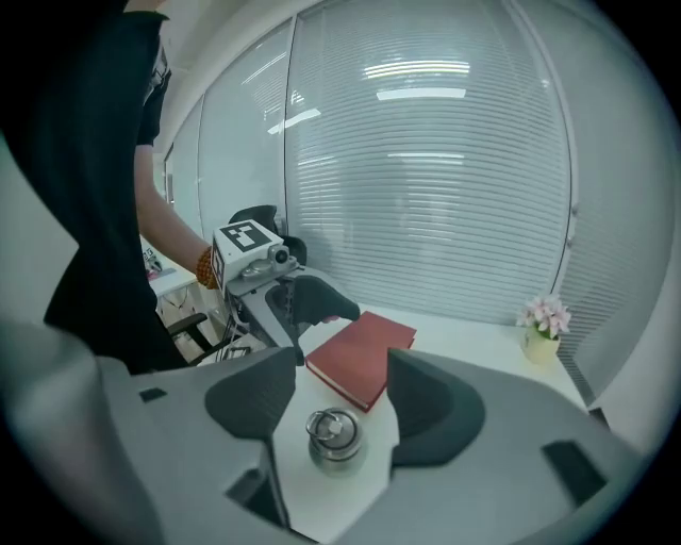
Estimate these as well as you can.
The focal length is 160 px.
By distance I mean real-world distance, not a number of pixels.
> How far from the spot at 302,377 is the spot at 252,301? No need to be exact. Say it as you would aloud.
Ten inches
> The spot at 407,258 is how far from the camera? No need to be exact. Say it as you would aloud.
Twenty-one inches
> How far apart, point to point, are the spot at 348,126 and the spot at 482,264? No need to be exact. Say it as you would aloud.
Twenty-six inches
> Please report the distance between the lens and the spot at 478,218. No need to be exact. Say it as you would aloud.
Fifteen inches
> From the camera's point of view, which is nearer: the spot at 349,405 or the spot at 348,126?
The spot at 349,405
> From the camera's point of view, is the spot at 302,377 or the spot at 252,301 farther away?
The spot at 302,377
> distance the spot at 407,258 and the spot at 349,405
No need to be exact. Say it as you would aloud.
Eighteen inches
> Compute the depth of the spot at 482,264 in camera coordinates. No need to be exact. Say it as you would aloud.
Sixteen inches
